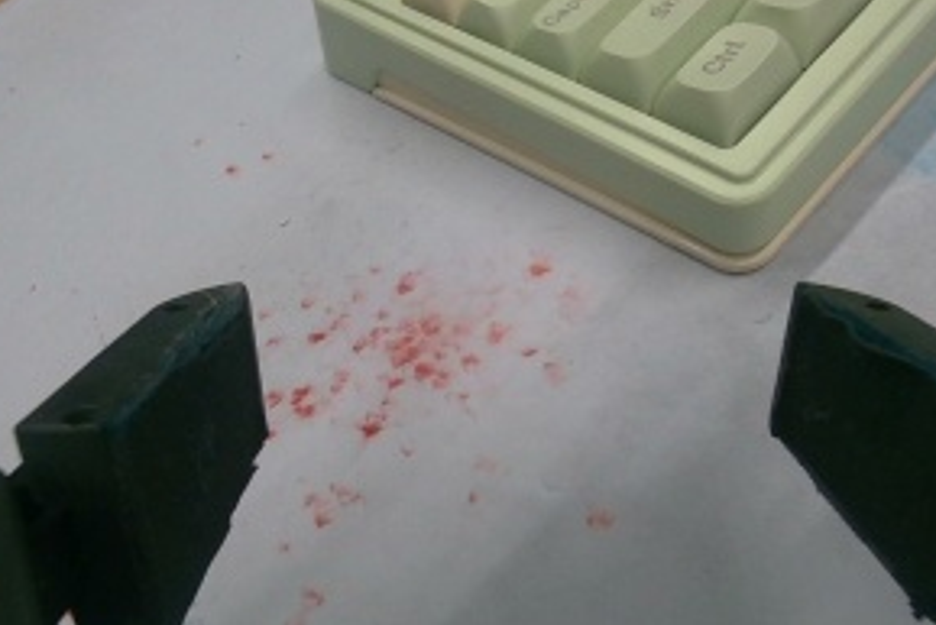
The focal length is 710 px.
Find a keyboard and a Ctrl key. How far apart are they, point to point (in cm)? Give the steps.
Keyboard: pixel (694, 102), depth ≈ 12.8 cm
Ctrl key: pixel (736, 72), depth ≈ 12.6 cm
Offset in the image plane ≈ 0.8 cm
Depth offset = 12.8 - 12.6 = 0.2 cm
Distance = sqrt(offset in the image plane^2 + depth offset^2) = sqrt(0.8^2 + 0.2^2) = 0.8 cm
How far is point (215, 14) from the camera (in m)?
0.261
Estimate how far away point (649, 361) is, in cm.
13.7
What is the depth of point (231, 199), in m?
0.203
